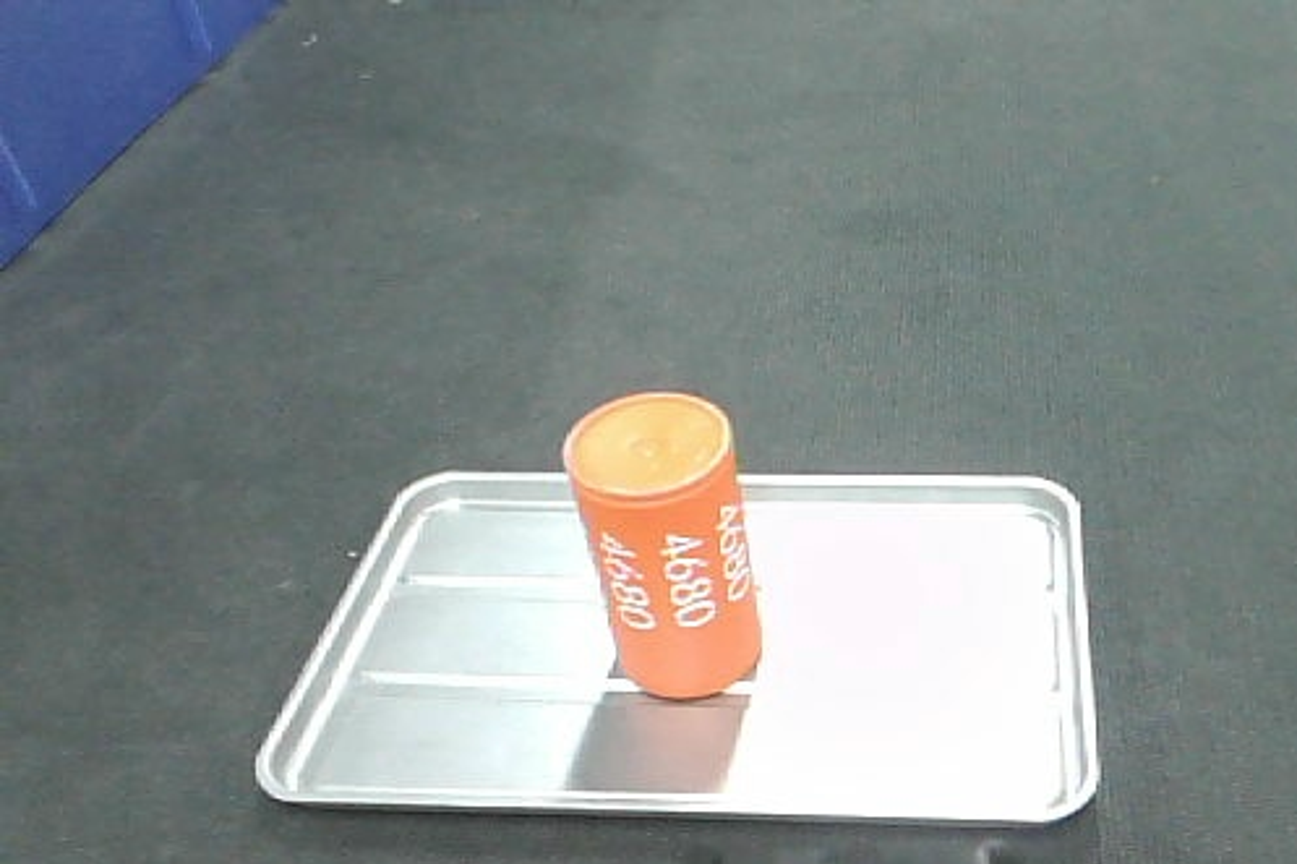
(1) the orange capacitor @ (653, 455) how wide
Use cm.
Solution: Approximately 4.1 centimetres
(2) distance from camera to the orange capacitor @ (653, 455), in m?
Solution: Approximately 0.346 metres
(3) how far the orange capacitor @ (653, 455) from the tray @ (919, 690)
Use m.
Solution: Approximately 0.108 metres
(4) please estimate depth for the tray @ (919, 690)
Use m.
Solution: Approximately 0.387 metres
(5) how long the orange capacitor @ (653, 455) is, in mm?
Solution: Approximately 90 millimetres
